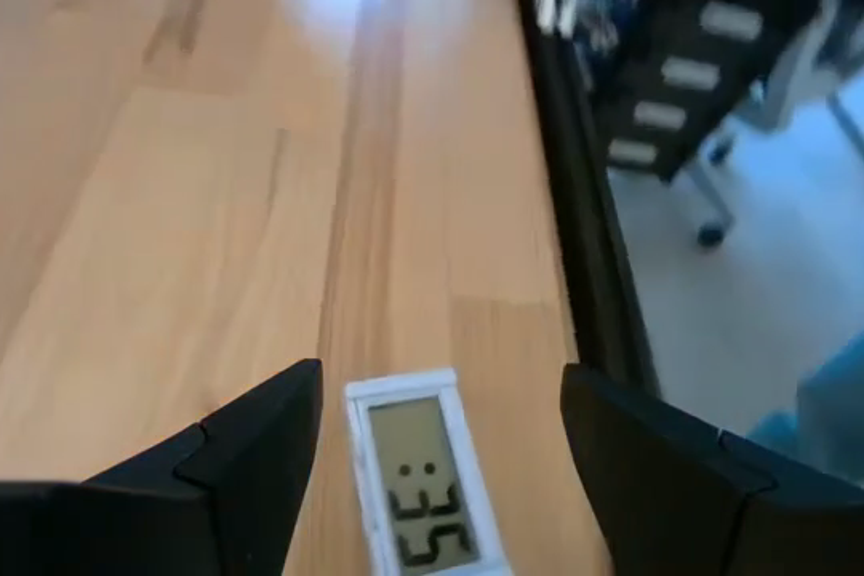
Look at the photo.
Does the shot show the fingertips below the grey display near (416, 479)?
No.

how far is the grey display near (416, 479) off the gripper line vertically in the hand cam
Move 4.3 cm down.

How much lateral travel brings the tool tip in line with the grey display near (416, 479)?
0.3 cm to the left, approximately.

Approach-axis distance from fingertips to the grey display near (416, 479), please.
About 2.1 cm along the axis.

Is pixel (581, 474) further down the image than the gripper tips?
Yes.

